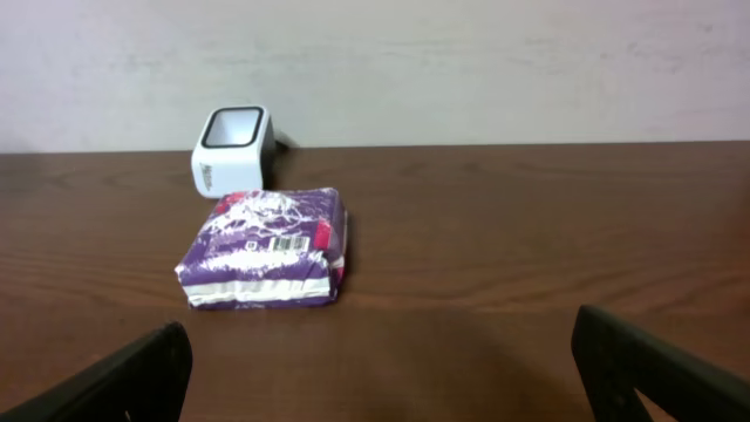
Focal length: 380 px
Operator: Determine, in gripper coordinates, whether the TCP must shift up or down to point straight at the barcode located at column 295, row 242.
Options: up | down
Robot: down
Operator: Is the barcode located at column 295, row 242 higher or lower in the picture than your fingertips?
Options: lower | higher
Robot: higher
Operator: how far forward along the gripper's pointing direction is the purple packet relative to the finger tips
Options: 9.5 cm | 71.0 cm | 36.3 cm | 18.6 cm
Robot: 18.6 cm
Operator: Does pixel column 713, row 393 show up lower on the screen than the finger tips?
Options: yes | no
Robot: yes
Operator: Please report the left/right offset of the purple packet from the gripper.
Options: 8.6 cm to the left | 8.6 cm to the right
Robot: 8.6 cm to the left
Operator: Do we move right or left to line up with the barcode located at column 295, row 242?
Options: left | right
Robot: left
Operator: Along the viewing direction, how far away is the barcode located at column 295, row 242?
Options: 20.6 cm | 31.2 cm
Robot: 31.2 cm
